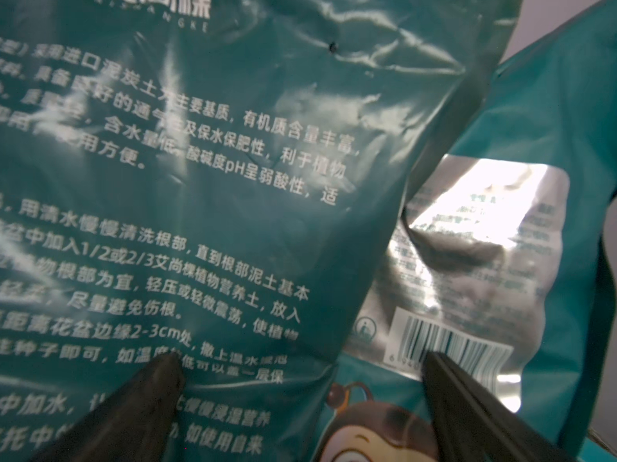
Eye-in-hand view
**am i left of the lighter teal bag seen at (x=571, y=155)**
yep

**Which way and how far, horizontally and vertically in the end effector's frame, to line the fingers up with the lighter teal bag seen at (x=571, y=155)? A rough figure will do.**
9 centimeters to the right, 7 centimeters up

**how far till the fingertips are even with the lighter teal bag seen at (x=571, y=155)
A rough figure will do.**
approx. 3 centimeters

